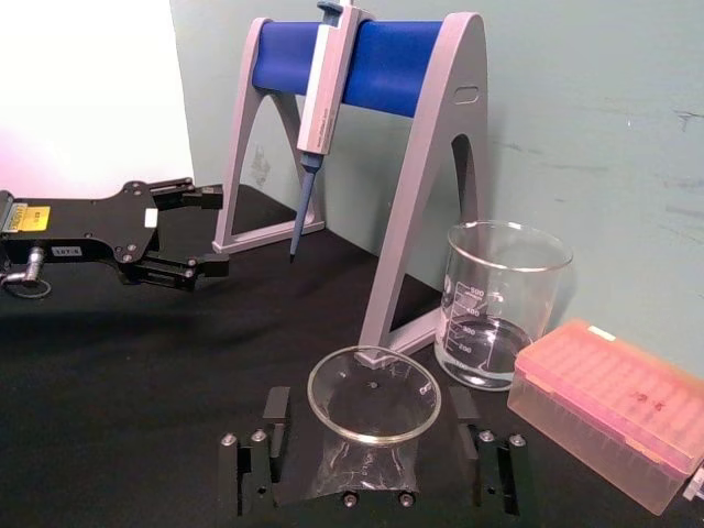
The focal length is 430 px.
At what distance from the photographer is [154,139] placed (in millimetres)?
975

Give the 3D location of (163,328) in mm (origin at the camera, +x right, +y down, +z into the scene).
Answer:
(-177, 61, 412)

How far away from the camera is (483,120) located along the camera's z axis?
1.095 ft

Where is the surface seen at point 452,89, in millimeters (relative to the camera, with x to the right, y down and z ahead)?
(72, -121, 299)

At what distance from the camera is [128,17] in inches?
33.48

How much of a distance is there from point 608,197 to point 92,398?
16.77 inches

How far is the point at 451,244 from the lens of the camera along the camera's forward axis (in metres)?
0.331

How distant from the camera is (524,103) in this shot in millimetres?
364

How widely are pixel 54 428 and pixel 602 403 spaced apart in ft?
1.231

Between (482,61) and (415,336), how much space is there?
23.1cm

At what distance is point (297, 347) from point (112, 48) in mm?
806

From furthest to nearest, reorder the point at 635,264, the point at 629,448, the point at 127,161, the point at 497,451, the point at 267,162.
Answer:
the point at 127,161 → the point at 267,162 → the point at 635,264 → the point at 629,448 → the point at 497,451

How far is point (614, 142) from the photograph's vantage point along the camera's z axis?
1.042 ft

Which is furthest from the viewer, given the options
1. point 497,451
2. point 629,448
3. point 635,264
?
point 635,264

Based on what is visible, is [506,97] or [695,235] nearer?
[695,235]

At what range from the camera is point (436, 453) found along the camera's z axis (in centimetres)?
30.1

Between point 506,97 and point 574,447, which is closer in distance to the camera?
point 574,447

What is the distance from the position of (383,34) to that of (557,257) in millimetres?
223

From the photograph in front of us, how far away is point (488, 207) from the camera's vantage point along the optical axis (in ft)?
1.372

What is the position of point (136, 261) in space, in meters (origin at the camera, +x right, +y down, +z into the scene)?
(-0.146, -0.002, 0.298)

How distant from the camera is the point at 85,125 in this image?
0.886 m

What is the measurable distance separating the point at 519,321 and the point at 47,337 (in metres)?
0.411

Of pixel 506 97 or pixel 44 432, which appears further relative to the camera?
pixel 506 97
